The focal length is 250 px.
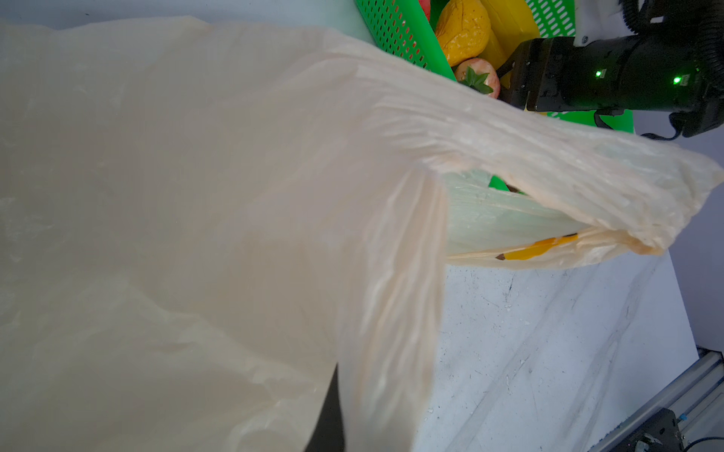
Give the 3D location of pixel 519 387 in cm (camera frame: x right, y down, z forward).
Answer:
(21.2, 19.9, 32.8)

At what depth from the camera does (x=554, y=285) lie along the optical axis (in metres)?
0.37

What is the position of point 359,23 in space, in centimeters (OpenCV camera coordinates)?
(0.6, -23.1, 31.6)

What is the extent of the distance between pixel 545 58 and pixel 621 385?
1.538 feet

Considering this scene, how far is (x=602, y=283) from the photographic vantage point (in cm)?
40.9

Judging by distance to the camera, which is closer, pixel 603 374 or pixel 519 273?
pixel 519 273

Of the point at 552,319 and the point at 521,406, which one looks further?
the point at 552,319

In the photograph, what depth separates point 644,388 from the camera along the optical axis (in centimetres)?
41.1

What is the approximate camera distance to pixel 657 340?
43.9 centimetres

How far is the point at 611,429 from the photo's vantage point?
1.229 ft

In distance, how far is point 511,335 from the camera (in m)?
0.33

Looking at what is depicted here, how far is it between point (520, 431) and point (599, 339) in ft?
0.65

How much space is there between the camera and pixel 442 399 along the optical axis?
291mm

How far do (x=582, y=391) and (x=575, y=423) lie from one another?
0.135 feet

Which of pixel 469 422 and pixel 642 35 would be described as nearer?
pixel 642 35

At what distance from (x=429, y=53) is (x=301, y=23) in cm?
16.3

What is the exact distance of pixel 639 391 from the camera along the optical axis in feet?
1.33
